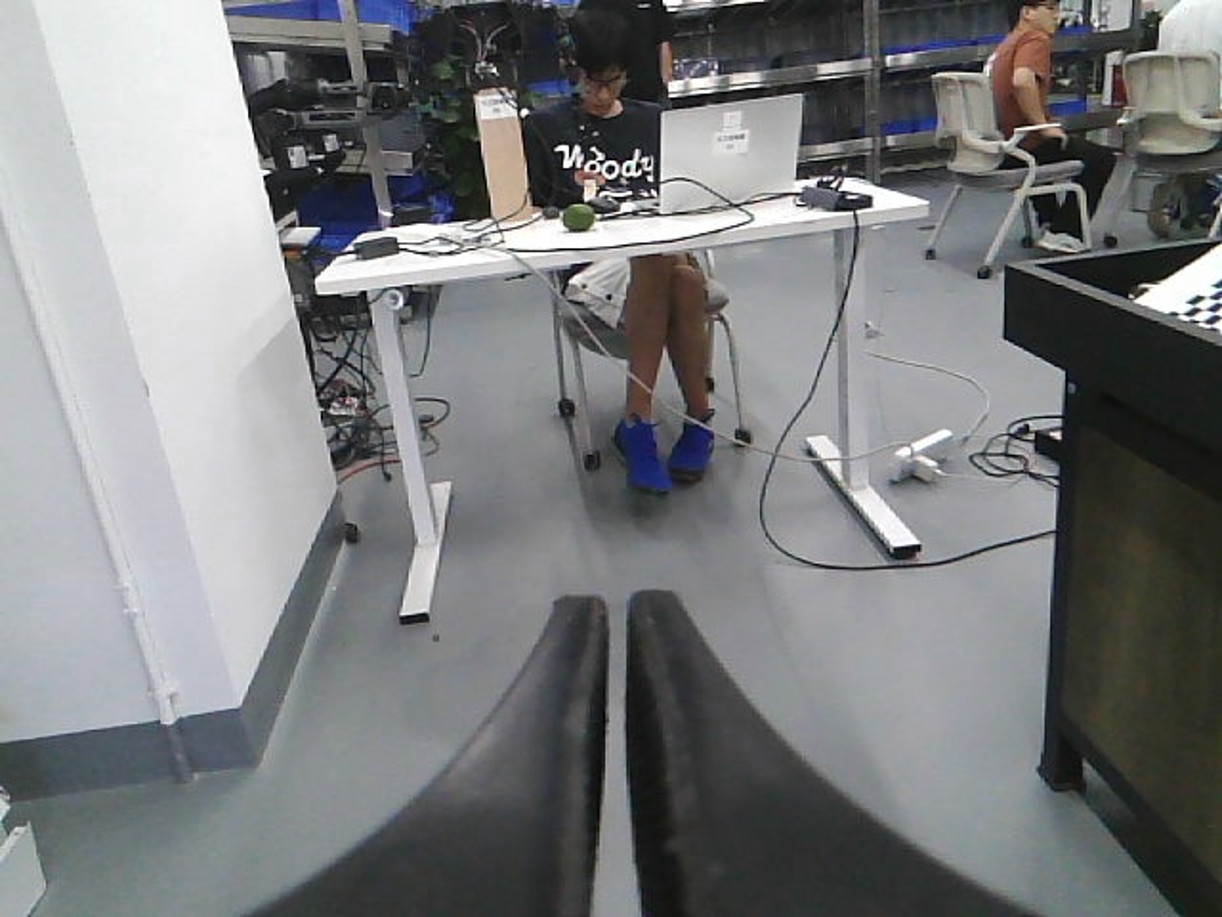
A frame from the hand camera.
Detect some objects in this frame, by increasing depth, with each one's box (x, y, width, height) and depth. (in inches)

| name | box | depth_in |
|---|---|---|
| black and white checkerboard | [1136, 245, 86, 87] | 41.2 |
| black power adapter | [796, 183, 77, 27] | 76.8 |
| black power adapter | [353, 237, 46, 23] | 78.4 |
| green round fruit | [561, 203, 35, 28] | 79.5 |
| white laptop | [659, 94, 145, 120] | 79.7 |
| white power strip | [888, 428, 67, 55] | 94.1 |
| blue shoe | [613, 418, 59, 77] | 96.3 |
| blue shoe | [668, 411, 46, 72] | 100.8 |
| white office chair | [552, 252, 200, 220] | 101.3 |

